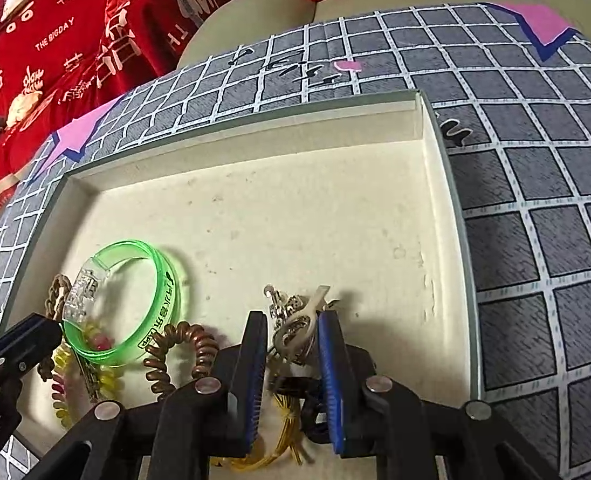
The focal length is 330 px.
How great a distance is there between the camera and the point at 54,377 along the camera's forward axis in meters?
0.158

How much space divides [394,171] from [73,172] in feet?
0.844

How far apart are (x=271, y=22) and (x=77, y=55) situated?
1.204m

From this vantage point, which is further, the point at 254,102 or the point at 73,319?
the point at 254,102

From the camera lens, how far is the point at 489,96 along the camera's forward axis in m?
0.181

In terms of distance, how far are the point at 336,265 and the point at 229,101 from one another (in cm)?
18.3

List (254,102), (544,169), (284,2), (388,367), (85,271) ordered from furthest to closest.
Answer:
(284,2) > (254,102) > (85,271) > (544,169) > (388,367)

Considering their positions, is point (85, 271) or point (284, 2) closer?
point (85, 271)

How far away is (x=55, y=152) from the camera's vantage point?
0.380 m

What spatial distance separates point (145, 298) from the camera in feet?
0.579

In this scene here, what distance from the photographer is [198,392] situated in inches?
2.83

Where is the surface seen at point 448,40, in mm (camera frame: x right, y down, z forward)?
(134, -173, 227)

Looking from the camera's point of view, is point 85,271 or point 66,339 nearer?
point 66,339

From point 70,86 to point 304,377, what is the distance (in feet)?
3.898

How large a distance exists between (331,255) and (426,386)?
74mm

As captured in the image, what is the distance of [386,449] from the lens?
55 mm

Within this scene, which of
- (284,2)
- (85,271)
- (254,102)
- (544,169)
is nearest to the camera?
(544,169)

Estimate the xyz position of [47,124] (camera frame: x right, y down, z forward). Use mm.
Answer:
(-835, -390, 841)

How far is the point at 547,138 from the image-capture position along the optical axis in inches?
5.98

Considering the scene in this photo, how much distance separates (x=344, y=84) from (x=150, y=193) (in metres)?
0.165

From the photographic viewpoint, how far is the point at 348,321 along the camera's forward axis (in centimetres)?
13.8

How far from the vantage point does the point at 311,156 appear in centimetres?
19.2

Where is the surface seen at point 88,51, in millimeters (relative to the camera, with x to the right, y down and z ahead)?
(-924, -845, 1092)
